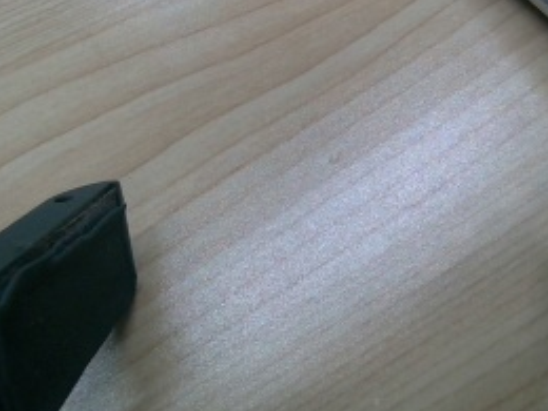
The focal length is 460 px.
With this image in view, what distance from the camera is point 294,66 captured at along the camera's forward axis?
0.395 ft

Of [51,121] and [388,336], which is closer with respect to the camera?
[388,336]

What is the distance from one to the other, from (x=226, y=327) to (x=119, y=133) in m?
0.055

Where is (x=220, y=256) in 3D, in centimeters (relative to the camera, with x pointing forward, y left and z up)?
(10.3, 1.2, -1.1)

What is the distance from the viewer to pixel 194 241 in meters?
0.105

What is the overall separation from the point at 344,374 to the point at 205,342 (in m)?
0.029

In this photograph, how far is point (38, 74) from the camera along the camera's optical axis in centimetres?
12.6

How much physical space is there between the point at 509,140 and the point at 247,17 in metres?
0.077

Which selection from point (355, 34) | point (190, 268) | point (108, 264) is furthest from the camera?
point (355, 34)

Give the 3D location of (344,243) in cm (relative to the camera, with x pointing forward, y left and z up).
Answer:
(10.2, -1.6, -0.9)

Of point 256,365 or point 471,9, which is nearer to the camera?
point 256,365

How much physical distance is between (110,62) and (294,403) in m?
0.096

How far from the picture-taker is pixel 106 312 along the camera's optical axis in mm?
81

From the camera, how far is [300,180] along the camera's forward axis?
0.108 meters

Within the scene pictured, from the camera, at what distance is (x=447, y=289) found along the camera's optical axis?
9.6 cm

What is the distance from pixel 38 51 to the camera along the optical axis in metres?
0.129

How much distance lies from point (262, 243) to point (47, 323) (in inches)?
1.86

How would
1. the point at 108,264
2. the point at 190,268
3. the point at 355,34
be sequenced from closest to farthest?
1. the point at 108,264
2. the point at 190,268
3. the point at 355,34

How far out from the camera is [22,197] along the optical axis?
0.113 metres

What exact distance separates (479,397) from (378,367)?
0.021 m

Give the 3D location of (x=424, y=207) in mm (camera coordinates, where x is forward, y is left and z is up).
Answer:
(103, -35, 0)

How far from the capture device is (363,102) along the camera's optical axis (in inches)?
4.51
